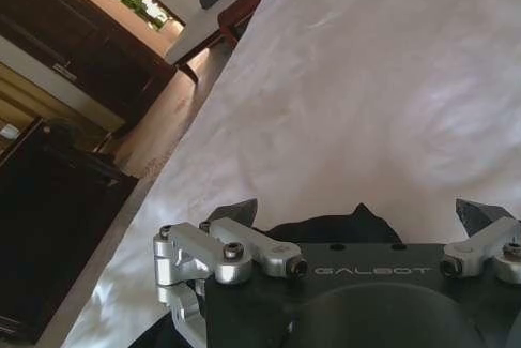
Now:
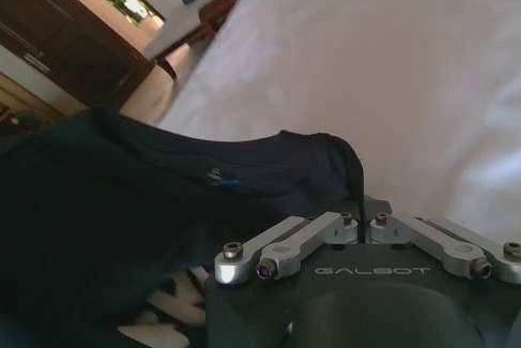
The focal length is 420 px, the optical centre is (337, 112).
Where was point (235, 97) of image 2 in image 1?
[258, 108]
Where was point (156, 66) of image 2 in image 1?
[178, 71]
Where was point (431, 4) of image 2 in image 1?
[449, 13]
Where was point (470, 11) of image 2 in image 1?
[489, 20]
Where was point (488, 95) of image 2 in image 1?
[509, 108]
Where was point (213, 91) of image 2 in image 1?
[236, 101]
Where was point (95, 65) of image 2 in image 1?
[119, 72]
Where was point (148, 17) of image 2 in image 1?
[168, 22]
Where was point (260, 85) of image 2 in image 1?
[282, 95]
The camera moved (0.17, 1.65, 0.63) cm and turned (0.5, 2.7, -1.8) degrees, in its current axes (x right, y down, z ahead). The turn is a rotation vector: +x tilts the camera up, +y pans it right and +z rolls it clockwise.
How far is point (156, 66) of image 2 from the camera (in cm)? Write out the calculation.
Match in image 1: (178, 71)
Lens distortion: small
Without the rotation = (178, 71) rotated by (-0.5, -2.7, 1.8) degrees = (156, 69)
Shift in y = 69 - 66 = 3 px, too small to triangulate
Estimated depth ≈ 475.4 cm
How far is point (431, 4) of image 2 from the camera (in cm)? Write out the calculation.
Match in image 1: (449, 13)
Lens distortion: small
Without the rotation = (449, 13) rotated by (-0.5, -2.7, 1.8) degrees = (431, 21)
Shift in y = 21 - 4 = 17 px
Pixels from centre = 21 - 112 = -91 px
Depth = (focal length * move down - pixels from centre * move ahead) / shift = (420 * 1.65 - (-91) * 0.63) / 17 = (693 - (-57.33)) / 17 = 750.33 / 17 = 44.1 cm
